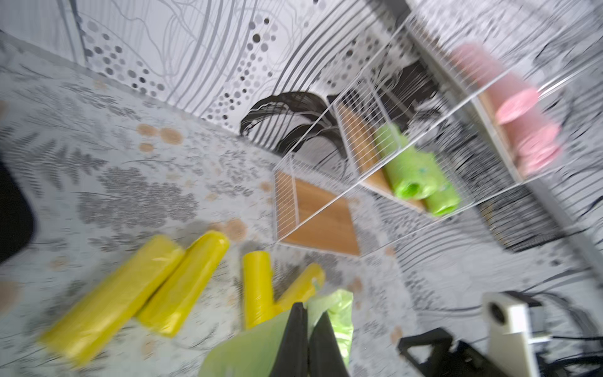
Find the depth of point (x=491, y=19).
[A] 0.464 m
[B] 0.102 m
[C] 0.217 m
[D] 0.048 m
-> A
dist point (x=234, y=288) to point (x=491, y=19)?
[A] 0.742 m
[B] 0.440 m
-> A
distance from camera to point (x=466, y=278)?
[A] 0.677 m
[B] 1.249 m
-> A
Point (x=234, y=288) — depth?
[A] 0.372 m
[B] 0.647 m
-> A
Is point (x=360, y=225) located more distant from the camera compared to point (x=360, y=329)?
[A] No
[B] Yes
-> B
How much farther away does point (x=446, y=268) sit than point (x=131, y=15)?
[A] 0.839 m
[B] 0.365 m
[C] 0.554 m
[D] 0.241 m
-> B
